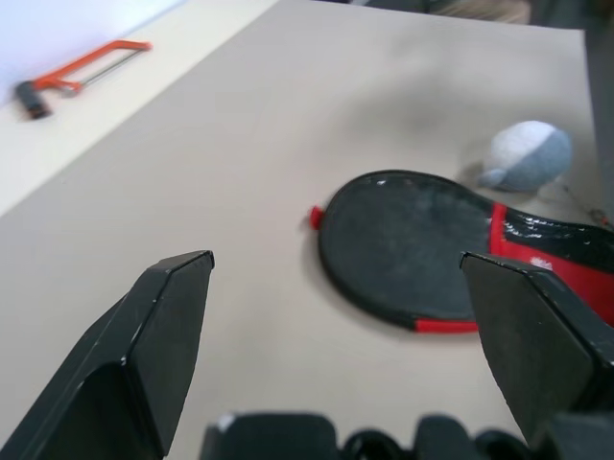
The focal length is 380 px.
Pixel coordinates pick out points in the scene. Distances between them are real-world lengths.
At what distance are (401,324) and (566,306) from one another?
8.95 inches

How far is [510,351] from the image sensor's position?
0.262 ft

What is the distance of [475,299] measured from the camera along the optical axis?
0.097 m

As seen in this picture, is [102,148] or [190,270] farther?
[102,148]

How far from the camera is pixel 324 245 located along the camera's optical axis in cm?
32.4

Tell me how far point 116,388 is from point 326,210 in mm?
299

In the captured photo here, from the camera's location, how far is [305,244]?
0.344 meters

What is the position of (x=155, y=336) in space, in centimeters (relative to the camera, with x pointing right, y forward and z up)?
(-2.7, 6.6, -1.9)

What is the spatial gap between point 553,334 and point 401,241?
26.3 cm

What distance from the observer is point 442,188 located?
1.205 feet

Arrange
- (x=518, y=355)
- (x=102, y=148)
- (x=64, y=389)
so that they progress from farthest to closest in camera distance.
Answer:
1. (x=102, y=148)
2. (x=518, y=355)
3. (x=64, y=389)

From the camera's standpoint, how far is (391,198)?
360mm

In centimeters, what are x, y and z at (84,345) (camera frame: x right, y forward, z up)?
(-3.6, 6.1, -1.9)

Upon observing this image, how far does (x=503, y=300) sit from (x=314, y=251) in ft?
0.848

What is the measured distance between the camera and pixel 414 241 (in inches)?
12.86

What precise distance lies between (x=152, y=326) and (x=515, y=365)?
0.237 ft

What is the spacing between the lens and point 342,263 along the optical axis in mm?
311

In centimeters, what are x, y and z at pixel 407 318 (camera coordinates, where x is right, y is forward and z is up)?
(7.5, 28.1, -6.5)

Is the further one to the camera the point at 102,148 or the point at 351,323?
the point at 102,148

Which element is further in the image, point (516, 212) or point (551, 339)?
point (516, 212)

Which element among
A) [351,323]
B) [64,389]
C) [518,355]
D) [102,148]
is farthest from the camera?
[102,148]

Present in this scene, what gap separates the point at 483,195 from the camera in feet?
1.217

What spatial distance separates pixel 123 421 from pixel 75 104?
58.3 centimetres
